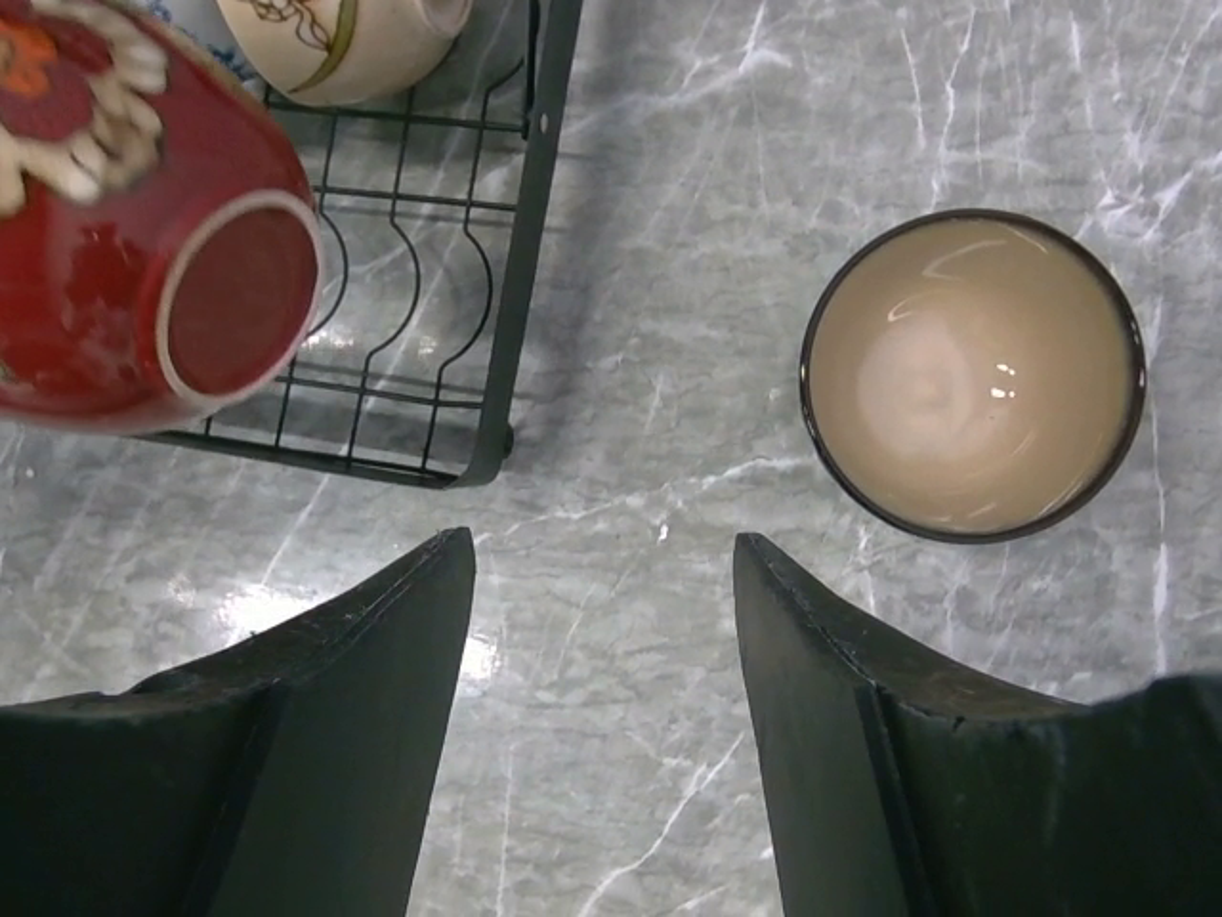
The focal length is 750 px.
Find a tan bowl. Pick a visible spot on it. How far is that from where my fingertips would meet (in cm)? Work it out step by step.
Where the fingertips would meet: at (598, 548), depth: about 14.9 cm
Tan bowl: at (974, 362), depth: about 32.9 cm
Ahead = object depth - fingertip depth = 32.9 - 14.9 = 18.0 cm
Right of the fingertips: about 15.9 cm
Down from the fingertips: about -5.9 cm
Total distance = sqrt(ahead^2 + right^2 + down^2) = sqrt(18.0^2 + 15.9^2 + (-5.9)^2) = 24.7 cm
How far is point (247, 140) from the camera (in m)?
0.18
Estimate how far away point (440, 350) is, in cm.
36.4
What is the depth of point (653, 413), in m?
0.35
